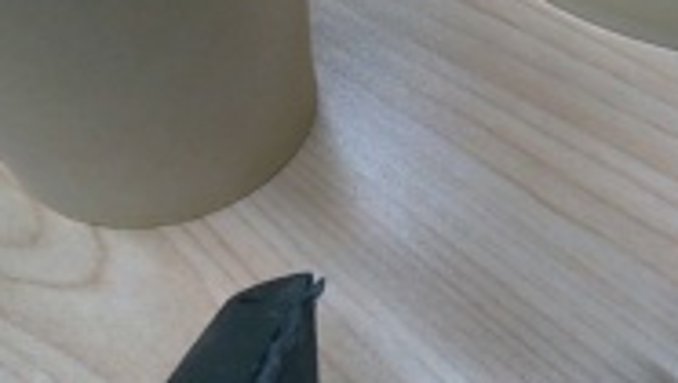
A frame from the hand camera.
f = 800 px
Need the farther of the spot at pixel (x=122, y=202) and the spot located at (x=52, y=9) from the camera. spot at pixel (x=122, y=202)
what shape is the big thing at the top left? rounded, like a cylinder
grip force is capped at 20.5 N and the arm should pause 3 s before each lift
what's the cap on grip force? 20.5 N
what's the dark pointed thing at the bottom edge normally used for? gripping things
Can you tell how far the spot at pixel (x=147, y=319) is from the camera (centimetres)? 12.1
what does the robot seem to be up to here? probably reaching toward something on the table
